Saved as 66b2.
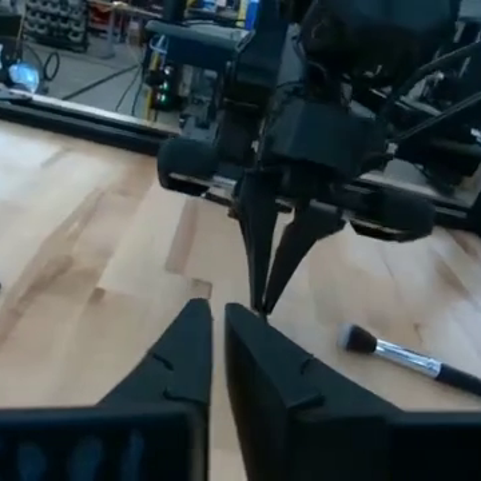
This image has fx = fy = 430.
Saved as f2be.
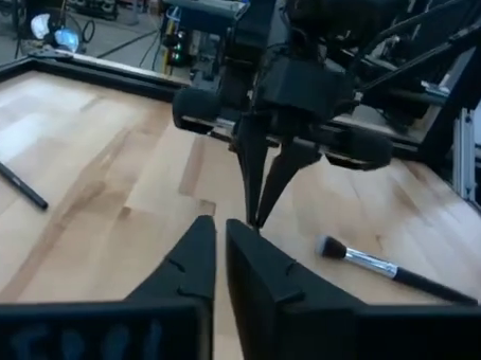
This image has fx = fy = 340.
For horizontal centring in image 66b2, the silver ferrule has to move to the left.
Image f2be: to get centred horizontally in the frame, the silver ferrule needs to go left.
